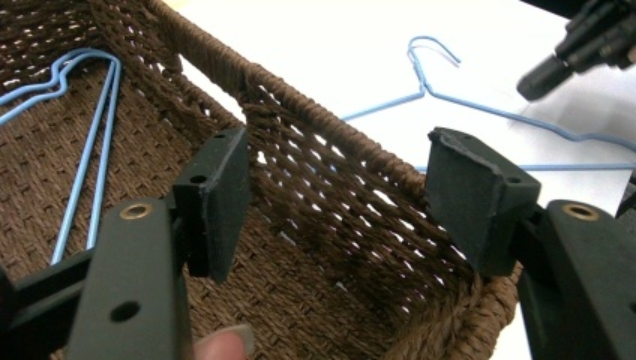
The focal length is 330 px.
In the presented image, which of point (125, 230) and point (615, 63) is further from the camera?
point (615, 63)

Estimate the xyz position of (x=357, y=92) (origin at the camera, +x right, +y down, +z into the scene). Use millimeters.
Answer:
(41, -92, 340)

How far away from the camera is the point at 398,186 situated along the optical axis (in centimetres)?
13.2

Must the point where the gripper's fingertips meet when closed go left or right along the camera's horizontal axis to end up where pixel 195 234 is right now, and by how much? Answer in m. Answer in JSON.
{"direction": "left", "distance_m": 0.035}

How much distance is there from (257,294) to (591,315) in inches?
7.14

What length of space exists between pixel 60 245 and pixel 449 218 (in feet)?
0.763

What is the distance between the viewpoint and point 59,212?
0.735 ft

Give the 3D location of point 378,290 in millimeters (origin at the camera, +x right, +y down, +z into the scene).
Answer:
(35, 63, 186)

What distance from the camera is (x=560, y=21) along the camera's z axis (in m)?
0.474

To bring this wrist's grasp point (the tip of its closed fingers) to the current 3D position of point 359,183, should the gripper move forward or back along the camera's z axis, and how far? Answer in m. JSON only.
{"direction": "forward", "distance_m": 0.042}

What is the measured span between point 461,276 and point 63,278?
128 mm

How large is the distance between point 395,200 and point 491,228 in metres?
0.059

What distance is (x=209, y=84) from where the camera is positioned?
1.064 feet

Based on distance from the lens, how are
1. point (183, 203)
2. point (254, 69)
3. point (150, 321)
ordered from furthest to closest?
1. point (254, 69)
2. point (183, 203)
3. point (150, 321)

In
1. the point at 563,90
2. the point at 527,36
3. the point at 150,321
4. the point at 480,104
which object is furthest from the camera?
the point at 527,36

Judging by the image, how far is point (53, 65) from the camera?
27.2cm

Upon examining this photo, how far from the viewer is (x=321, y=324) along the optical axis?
19.8cm

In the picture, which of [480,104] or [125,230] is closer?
[125,230]

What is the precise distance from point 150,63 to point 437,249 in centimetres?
24.5

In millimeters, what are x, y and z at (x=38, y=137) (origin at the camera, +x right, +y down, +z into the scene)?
(-225, -34, 259)

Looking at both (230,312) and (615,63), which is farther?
(615,63)

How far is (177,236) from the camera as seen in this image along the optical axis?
7.5 cm

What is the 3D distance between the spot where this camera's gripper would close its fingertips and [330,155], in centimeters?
4.9

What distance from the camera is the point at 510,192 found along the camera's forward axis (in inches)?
3.00

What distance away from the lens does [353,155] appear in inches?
5.65

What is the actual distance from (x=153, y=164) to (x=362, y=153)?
0.189 meters

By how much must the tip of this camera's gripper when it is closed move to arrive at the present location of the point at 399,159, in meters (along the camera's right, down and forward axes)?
(0.028, -0.003, 0.023)
